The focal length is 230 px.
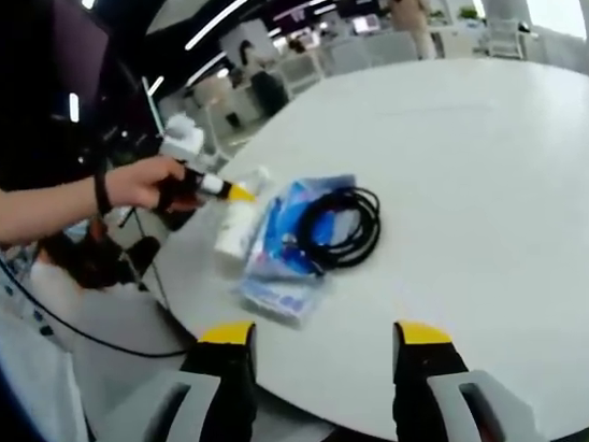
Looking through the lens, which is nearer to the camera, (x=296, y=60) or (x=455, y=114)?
(x=455, y=114)

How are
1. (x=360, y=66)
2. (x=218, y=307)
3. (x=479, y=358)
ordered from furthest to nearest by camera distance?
(x=360, y=66) > (x=218, y=307) > (x=479, y=358)

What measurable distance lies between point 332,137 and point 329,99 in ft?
1.072

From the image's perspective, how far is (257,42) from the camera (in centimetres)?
311.0

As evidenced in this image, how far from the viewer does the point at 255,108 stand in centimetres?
384.4

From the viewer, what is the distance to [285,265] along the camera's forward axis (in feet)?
0.823

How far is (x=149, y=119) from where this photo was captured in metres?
0.503

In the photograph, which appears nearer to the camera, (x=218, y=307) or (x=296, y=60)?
(x=218, y=307)

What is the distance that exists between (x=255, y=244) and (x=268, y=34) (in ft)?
13.833

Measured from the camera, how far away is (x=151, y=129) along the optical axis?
52.7cm

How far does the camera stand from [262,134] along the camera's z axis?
0.731m

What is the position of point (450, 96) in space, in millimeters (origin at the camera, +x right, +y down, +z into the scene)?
(371, -309, 398)

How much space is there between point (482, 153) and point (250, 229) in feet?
1.214

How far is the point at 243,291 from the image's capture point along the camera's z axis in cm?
26.3

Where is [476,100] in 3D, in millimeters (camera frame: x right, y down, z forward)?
(407, -281, 342)

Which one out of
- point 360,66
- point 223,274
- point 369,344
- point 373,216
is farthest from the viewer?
point 360,66

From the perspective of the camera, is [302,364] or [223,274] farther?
[223,274]

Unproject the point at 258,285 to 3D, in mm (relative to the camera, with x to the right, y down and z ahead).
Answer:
(-44, 77, 266)

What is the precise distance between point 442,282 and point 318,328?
131 millimetres

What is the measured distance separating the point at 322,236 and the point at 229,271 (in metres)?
0.159

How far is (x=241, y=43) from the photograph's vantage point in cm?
290.4

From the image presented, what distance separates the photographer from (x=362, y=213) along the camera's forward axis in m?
0.265

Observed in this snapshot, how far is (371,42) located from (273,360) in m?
1.284
